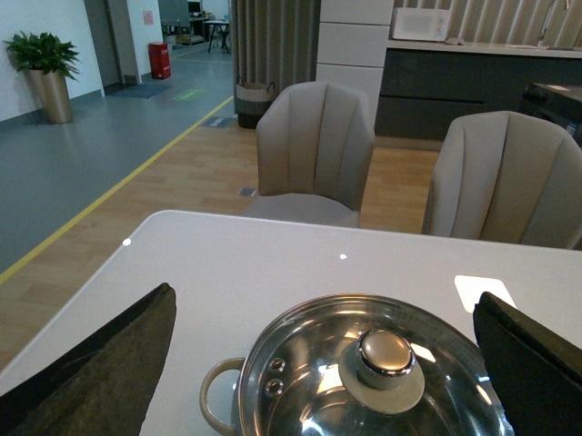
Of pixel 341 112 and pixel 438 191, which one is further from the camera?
pixel 341 112

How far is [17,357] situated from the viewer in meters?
0.490

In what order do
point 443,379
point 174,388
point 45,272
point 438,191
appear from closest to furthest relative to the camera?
point 443,379
point 174,388
point 438,191
point 45,272

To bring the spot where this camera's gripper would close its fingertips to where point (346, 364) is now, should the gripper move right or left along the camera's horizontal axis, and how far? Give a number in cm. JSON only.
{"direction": "right", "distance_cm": 3.8}

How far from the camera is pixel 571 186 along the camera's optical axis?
3.440ft

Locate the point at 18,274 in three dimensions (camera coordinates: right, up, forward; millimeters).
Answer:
(-1319, -251, 1747)

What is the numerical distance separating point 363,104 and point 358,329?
3.738ft

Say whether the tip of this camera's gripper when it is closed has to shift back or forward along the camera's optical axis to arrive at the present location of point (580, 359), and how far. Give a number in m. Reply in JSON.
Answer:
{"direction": "back", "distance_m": 0.028}

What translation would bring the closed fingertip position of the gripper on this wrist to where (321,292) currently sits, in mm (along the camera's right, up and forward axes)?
(45, -100, 530)

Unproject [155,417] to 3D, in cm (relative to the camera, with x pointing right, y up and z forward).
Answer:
(-15.9, -23.0, 42.6)

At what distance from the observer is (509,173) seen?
112.7 cm

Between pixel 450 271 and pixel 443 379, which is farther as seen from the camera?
pixel 450 271

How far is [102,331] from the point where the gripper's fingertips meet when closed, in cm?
5.5

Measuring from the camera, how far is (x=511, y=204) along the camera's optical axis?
115.1cm

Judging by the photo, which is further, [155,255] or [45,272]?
[45,272]

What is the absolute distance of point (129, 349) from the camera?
0.076 metres

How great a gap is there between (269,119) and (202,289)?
3.140 ft

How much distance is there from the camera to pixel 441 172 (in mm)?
1087

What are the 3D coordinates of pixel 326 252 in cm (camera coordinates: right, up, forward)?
(7.2, -6.0, 73.2)

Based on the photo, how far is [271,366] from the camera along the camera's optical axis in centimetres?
34.4

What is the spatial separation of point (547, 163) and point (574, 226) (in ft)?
0.664

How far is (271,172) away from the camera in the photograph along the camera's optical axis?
60.43 inches

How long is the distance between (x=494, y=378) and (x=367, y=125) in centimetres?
133.5

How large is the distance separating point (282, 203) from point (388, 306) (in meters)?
1.146

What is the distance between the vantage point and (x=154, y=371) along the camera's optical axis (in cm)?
8.8

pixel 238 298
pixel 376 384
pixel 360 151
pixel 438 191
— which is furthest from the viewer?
pixel 360 151

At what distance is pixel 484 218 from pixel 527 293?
1.950 ft
